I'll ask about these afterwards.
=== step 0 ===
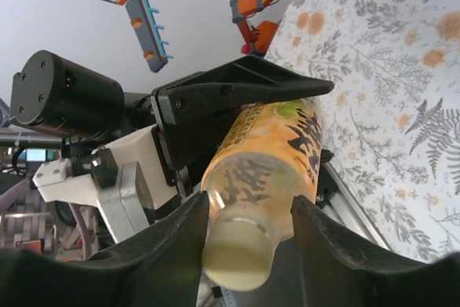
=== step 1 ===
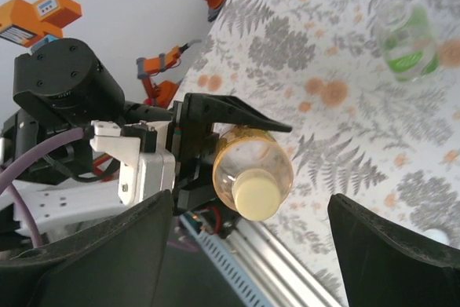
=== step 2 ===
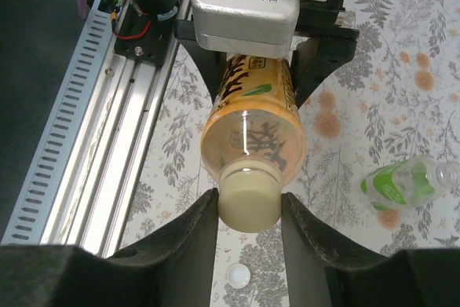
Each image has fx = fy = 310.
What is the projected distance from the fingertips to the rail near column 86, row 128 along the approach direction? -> 8.5 inches
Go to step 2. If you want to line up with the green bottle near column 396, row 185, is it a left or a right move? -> right
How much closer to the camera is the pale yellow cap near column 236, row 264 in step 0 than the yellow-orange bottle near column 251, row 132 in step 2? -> 1.3 inches
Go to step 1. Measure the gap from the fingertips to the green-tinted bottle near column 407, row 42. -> 12.0 inches
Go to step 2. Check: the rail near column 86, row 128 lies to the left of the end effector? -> yes
